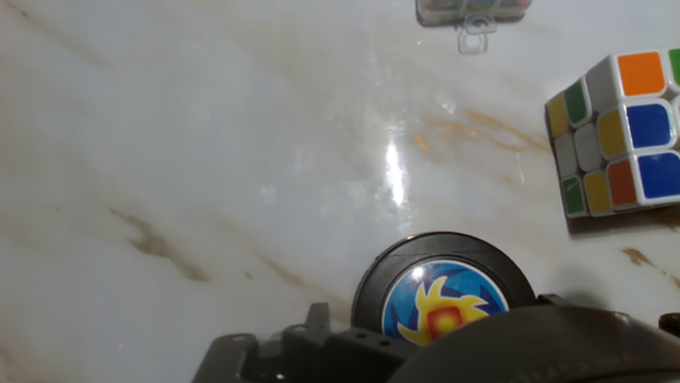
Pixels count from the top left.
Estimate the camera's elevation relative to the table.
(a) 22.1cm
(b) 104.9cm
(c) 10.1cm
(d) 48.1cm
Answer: (a)
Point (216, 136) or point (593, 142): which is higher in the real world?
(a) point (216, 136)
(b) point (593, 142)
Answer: (b)
